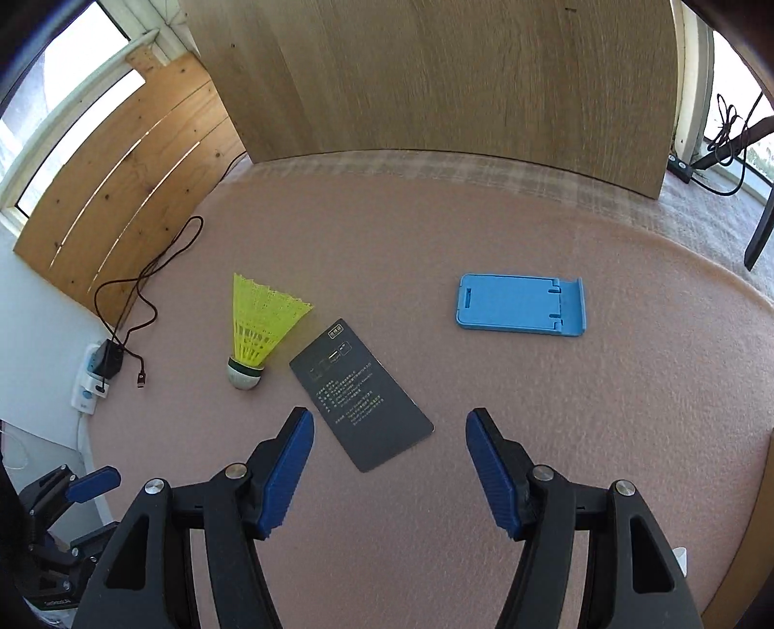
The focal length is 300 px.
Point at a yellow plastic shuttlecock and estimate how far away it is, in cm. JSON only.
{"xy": [257, 334], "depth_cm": 18.7}
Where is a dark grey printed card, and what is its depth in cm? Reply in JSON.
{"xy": [361, 393], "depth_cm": 17.8}
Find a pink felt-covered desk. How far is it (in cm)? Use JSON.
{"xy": [532, 232], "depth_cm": 18.4}
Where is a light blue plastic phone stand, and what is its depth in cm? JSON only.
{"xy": [520, 305], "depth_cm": 16.3}
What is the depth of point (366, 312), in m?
0.201
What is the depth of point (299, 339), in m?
0.211
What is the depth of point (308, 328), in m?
0.213
